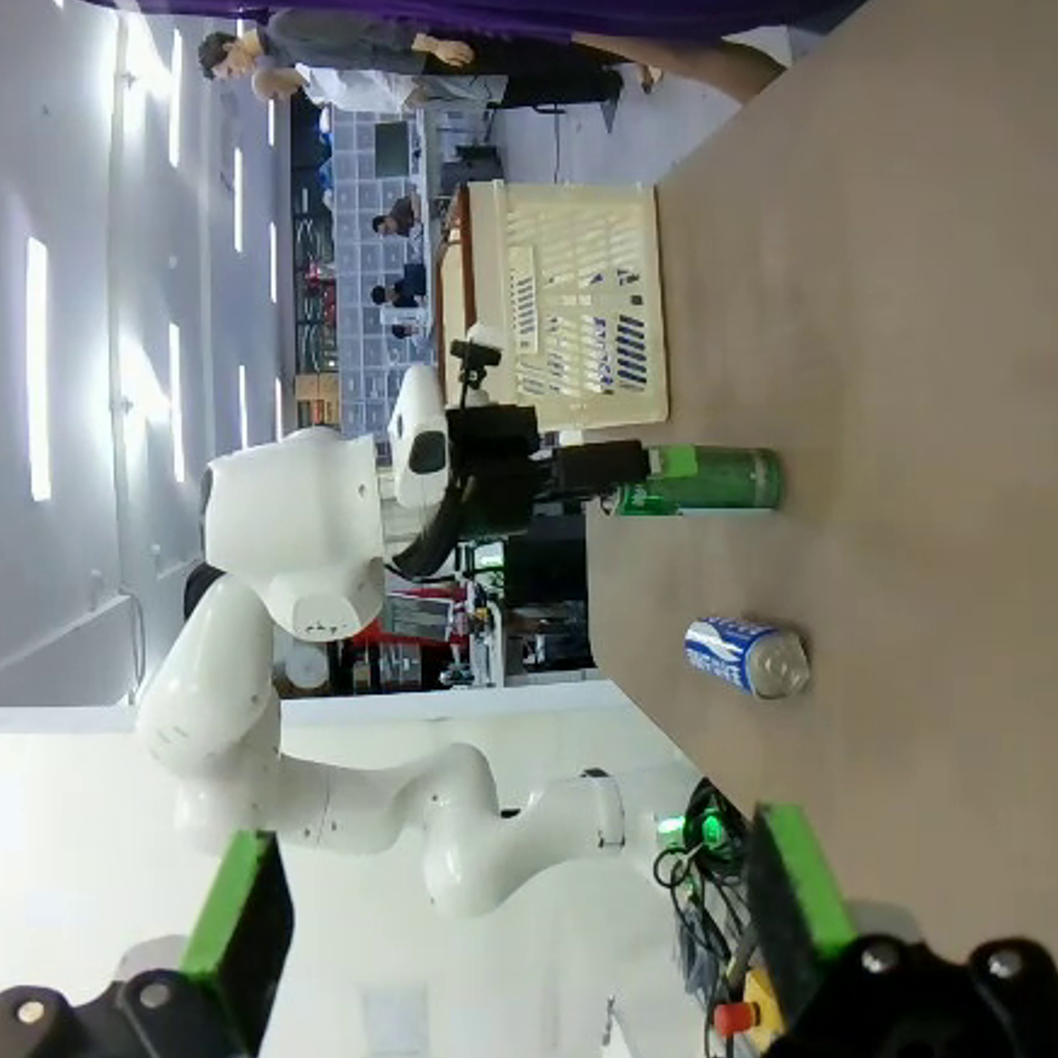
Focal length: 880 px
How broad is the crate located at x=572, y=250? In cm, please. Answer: 17.6 cm wide.
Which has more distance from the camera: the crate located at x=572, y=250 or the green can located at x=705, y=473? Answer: The farther one is the crate.
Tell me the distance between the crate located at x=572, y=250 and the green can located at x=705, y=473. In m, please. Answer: About 0.288 m apart.
